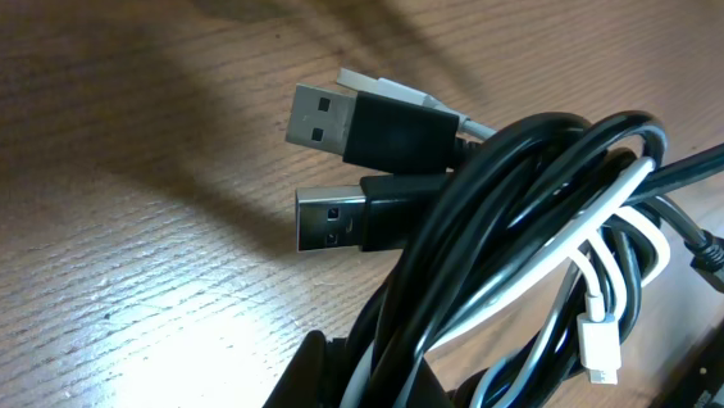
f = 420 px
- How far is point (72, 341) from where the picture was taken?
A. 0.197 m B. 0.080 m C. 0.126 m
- C
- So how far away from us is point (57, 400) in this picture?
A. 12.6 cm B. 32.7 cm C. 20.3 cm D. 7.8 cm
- A
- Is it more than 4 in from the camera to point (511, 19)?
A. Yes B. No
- A
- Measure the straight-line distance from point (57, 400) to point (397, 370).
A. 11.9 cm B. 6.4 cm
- A
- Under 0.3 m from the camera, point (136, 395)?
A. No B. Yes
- B
